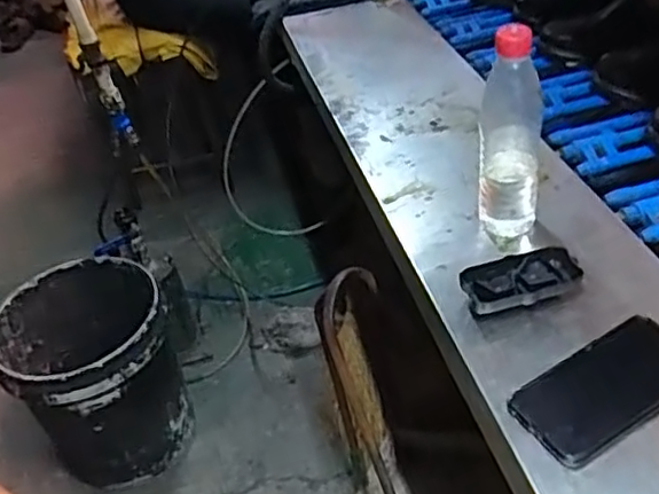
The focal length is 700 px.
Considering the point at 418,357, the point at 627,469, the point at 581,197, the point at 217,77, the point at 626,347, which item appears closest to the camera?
the point at 627,469

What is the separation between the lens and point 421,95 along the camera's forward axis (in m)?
1.02

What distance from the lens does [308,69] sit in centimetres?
114.9

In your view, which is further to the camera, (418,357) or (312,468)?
(312,468)

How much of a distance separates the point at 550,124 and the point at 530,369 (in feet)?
1.74

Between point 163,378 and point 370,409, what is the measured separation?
415 millimetres

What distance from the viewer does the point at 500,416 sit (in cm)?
58.8

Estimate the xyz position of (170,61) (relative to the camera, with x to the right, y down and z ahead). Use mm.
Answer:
(-438, -510, 1924)

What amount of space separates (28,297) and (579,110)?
1.08m

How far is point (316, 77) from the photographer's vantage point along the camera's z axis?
110.7 cm

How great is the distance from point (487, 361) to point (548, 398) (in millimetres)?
74

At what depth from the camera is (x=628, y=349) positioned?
622 millimetres

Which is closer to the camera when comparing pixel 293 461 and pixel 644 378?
pixel 644 378

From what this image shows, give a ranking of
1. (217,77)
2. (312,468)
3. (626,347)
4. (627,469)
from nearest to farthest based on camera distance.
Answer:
(627,469) < (626,347) < (312,468) < (217,77)

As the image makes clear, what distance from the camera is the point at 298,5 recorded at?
1.36m

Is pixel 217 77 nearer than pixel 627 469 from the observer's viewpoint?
No

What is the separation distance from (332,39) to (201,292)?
2.733 ft

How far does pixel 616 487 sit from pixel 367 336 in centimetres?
68.6

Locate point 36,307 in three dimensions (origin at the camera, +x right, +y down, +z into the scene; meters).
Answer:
(-0.586, 0.121, 1.408)

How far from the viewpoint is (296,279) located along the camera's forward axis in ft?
6.14

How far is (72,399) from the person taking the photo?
1220 mm

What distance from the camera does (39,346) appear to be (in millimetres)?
1396

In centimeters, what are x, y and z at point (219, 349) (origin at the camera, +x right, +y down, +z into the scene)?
(-26.9, 24.9, 172.3)
